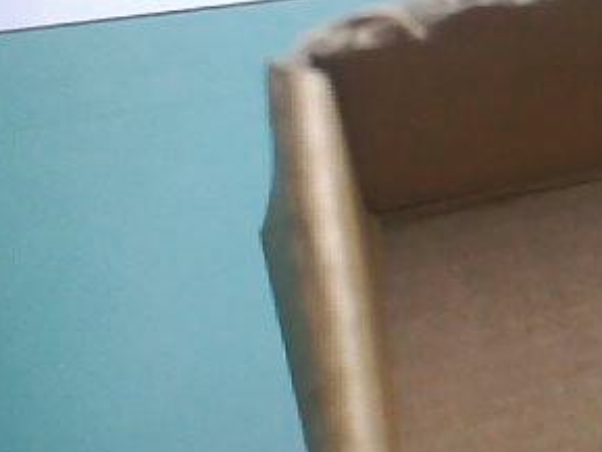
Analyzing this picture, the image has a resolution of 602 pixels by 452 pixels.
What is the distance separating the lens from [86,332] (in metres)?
0.386

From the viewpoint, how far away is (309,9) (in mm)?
480

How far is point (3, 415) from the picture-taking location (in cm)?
36.7

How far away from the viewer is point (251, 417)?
1.227 ft

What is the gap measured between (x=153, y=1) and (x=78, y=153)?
8.8 cm

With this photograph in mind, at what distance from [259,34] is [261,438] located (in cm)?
19.1

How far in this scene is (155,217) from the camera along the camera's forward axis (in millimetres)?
415

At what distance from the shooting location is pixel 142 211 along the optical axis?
41.6 cm

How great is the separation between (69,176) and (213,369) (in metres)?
0.102

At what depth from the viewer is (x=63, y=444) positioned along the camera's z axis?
36.3 cm

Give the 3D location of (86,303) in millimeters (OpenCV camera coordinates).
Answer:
(-80, 29, 393)

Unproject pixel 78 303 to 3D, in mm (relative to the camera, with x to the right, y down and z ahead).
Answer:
(-83, 29, 393)

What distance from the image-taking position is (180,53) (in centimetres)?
46.1

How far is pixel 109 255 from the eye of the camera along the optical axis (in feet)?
1.327

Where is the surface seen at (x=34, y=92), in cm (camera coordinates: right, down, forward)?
(-11.0, -5.5, 44.3)
